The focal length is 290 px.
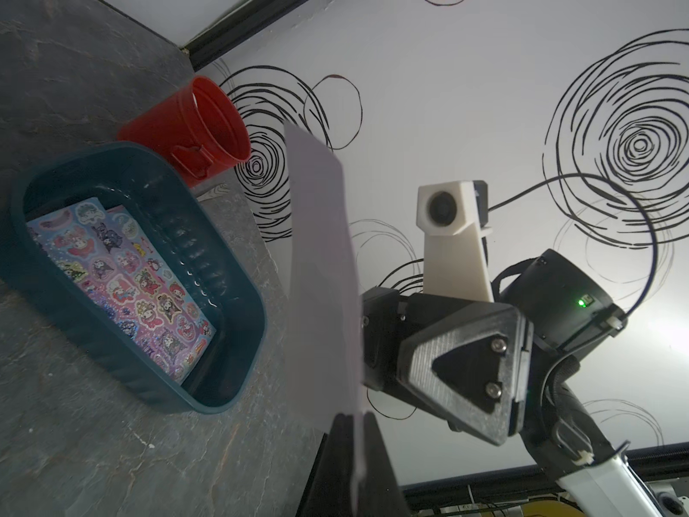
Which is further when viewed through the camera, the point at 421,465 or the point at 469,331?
the point at 421,465

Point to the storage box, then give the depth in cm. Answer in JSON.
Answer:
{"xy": [228, 286], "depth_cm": 38.0}

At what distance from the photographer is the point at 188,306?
1.160 feet

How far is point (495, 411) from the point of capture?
0.14m

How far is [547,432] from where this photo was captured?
224mm

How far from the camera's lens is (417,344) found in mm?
120

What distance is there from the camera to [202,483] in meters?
0.31

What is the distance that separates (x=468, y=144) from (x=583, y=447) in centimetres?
44.8

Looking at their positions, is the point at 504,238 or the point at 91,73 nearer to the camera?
the point at 91,73

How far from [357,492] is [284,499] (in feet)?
1.49

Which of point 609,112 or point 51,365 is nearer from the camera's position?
point 51,365

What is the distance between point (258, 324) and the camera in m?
0.39

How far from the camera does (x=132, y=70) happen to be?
1.323 feet

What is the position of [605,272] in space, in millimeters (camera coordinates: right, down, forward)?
(477, 23, 513)

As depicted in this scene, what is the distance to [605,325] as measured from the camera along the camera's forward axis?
0.21 m

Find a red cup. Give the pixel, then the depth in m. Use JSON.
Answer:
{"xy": [193, 129], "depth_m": 0.317}

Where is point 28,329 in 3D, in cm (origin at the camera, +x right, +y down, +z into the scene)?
(-23.8, 5.0, 22.3)

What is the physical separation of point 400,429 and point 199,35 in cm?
86.8

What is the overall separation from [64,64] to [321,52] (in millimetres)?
377
